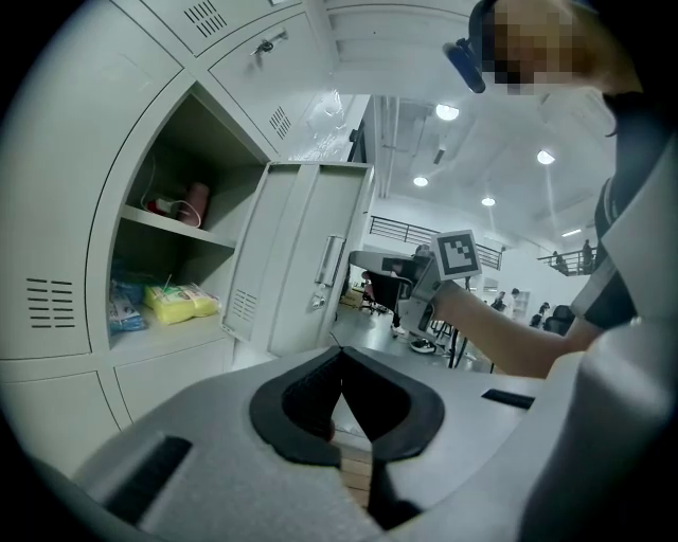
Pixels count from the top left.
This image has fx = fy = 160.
Q1. If I'm looking through this camera, how far away is the surface at 458,149?
A1. 311.4 centimeters

Q2. If I'm looking through this camera, how far away is the surface at 375,196?
A2. 567.2 centimeters

Q3. If I'm looking through this camera, how far away is the surface at 388,227?
A3. 561.2 centimeters

Q4. If I'm looking through this camera, how far away is the surface at 476,327?
A4. 18.8 centimeters

Q5. If I'm looking through this camera, how far away is the surface at 467,242?
A5. 17.9 centimeters

Q6. If I'm looking through this camera, how far away is the surface at 424,289?
A6. 18.9 centimeters

Q7. Could you check if the surface at 273,205 is closer to the camera than 26 centimeters? True or false?
A7. false

